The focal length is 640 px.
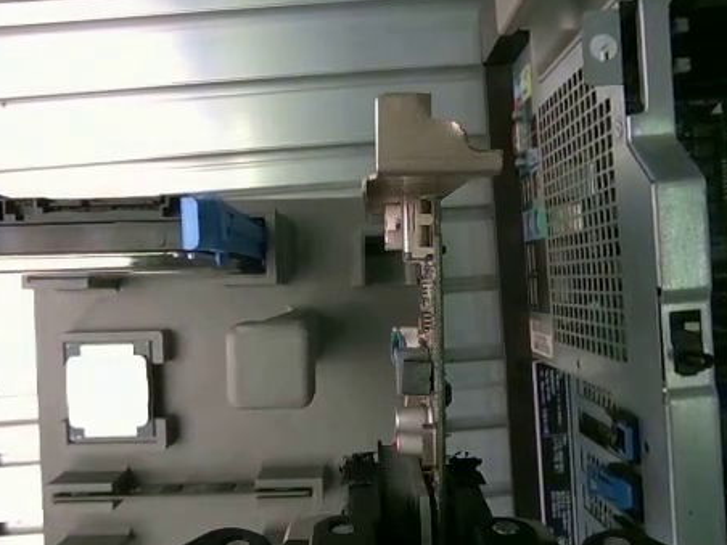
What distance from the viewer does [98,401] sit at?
13.14 inches

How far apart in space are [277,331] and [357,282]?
106 mm

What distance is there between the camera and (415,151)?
12.4 centimetres

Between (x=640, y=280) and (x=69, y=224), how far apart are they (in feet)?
0.60

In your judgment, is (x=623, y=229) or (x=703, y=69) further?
(x=703, y=69)

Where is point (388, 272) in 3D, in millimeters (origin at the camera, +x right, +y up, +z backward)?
(13, 0, -340)

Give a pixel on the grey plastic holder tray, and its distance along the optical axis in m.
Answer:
[299, 446], 0.349 m

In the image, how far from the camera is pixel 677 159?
0.640ft

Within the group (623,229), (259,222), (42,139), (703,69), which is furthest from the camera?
(42,139)

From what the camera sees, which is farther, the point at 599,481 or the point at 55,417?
the point at 55,417

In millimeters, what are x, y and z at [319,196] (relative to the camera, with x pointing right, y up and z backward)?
(-25, 42, -357)

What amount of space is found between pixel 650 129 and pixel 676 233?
3.8 cm

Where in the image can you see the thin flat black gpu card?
(422,325)

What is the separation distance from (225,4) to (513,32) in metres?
0.16

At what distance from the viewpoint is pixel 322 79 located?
14.07 inches

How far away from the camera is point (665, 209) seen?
0.19 meters

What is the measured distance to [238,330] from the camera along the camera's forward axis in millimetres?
213

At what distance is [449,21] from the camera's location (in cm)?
35.6

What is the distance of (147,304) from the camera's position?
1.150 feet
